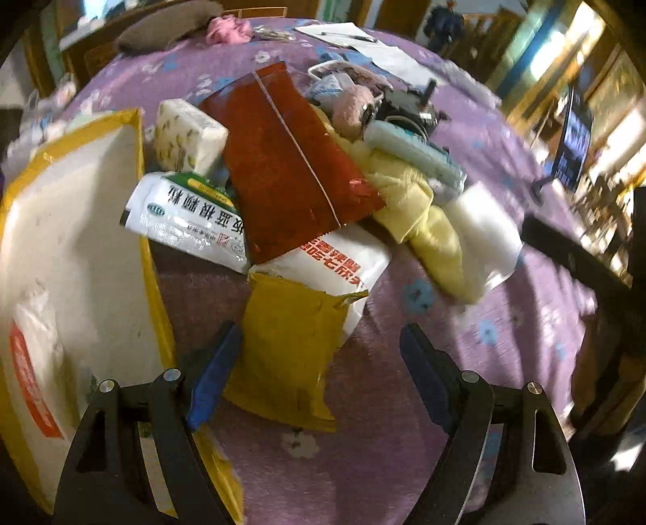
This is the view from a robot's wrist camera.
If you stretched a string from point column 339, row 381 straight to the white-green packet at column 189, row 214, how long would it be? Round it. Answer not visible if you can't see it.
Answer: About 0.12 m.
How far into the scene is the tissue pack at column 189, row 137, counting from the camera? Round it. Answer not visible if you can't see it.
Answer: About 0.12 m.
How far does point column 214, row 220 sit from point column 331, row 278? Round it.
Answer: About 0.08 m.
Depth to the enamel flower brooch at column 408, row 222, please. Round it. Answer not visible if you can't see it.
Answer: not visible
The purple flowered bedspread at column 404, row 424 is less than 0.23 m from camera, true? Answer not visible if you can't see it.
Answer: Yes.
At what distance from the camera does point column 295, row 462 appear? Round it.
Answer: About 0.11 m.
